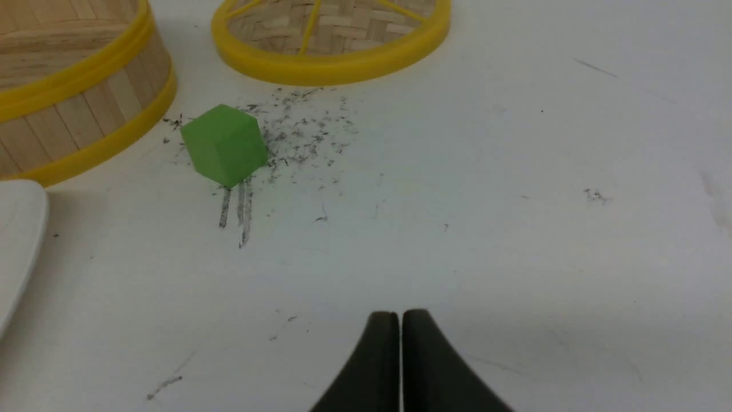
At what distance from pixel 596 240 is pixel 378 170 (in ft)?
0.437

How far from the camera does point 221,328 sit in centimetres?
24.9

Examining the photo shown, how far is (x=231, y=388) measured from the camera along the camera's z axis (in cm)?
22.6

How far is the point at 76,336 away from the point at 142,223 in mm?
78

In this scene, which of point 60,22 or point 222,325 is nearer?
point 222,325

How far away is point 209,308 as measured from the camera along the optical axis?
258 millimetres

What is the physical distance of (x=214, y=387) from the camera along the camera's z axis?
0.744 ft

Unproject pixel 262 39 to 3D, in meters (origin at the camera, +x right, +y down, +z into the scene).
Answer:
(-0.095, -0.147, 0.433)

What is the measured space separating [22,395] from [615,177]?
1.063ft

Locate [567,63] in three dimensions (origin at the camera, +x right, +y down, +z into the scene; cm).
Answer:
(14.9, -11.9, 40.6)

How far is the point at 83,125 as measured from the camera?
1.109 feet

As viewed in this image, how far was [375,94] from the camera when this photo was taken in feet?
1.296

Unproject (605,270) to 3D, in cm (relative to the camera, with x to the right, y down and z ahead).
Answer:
(11.3, 2.7, 25.7)

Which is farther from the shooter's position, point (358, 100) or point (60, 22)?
point (60, 22)

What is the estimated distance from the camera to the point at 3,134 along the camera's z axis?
0.312 metres

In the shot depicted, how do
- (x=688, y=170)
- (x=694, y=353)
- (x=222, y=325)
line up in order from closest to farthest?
1. (x=694, y=353)
2. (x=222, y=325)
3. (x=688, y=170)

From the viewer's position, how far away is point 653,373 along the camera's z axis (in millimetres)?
217

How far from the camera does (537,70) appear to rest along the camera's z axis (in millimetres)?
403

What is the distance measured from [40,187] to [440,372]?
11.61 inches

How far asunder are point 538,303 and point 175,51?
1.290 ft

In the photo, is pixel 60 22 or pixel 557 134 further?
pixel 60 22

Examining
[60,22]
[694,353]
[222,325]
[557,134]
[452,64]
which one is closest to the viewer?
[694,353]

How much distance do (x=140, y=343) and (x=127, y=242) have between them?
74 mm
